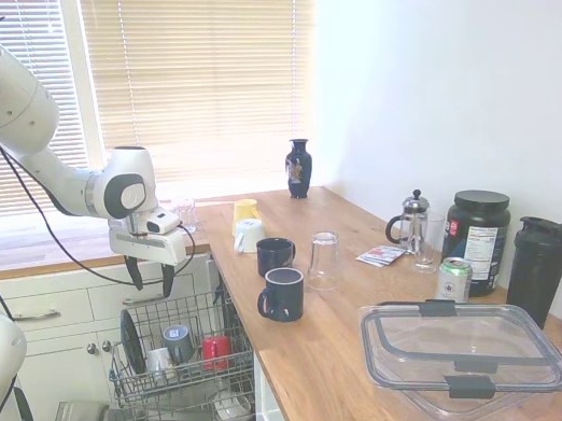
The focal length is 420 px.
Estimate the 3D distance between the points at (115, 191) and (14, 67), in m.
0.268
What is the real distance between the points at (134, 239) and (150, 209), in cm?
9.8
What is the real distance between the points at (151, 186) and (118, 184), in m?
0.108
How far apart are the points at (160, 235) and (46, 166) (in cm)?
25.5
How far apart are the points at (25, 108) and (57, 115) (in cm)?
5.7
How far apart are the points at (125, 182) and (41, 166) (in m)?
0.150
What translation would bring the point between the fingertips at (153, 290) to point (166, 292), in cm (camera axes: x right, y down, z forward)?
3.7, 0.2, -3.6
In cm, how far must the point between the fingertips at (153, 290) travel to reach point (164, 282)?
6.1
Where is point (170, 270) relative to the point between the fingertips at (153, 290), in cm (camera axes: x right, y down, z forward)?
5.0, -4.9, -5.0
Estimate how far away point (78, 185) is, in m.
0.811
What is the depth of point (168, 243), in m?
0.903
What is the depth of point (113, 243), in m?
1.000
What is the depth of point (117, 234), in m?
0.983
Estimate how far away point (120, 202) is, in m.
0.800
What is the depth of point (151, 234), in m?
0.911
